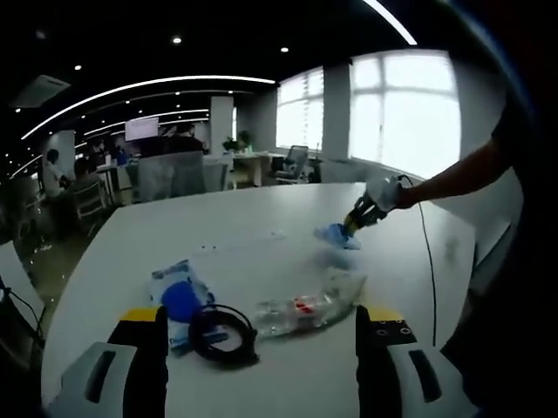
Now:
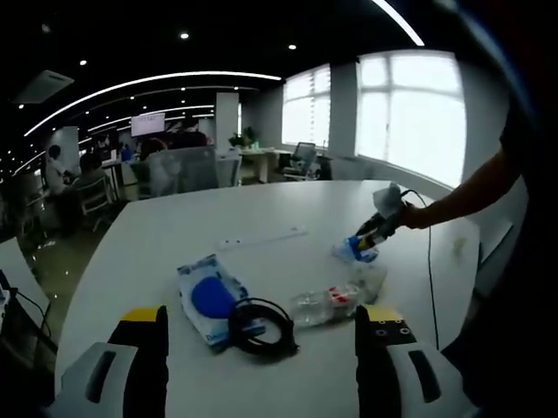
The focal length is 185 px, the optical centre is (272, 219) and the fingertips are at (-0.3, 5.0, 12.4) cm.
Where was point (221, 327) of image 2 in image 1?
[184, 332]
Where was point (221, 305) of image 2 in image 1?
[188, 309]
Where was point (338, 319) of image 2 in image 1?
[304, 329]
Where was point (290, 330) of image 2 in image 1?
[252, 339]
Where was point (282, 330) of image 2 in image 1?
[244, 338]
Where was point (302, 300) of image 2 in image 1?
[263, 309]
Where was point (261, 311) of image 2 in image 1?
[225, 318]
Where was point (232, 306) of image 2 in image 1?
[196, 312]
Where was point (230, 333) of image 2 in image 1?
[190, 339]
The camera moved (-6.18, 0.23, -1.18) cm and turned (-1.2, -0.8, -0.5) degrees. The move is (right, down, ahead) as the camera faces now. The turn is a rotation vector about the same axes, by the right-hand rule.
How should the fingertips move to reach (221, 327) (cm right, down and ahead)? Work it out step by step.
Same point in image 1: (184, 332)
Lens distortion: too large to triangulate
Depth by eye ≈ 27.8 cm
Right of the camera ≈ -9.0 cm
Down from the camera ≈ 19.1 cm
Offset = (right, down, depth) - fingertips = (-9.0, 19.1, 27.8) - (-0.3, 5.0, 12.4) = (-8.7, 14.1, 15.4) cm
Between the fingers? no
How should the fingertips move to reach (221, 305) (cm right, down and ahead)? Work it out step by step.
Same point in image 1: (188, 309)
Lens distortion: too large to triangulate
Depth by eye ≈ 31.9 cm
Right of the camera ≈ -9.9 cm
Down from the camera ≈ 16.5 cm
Offset = (right, down, depth) - fingertips = (-9.9, 16.5, 31.9) - (-0.3, 5.0, 12.4) = (-9.6, 11.5, 19.5) cm
Between the fingers? no
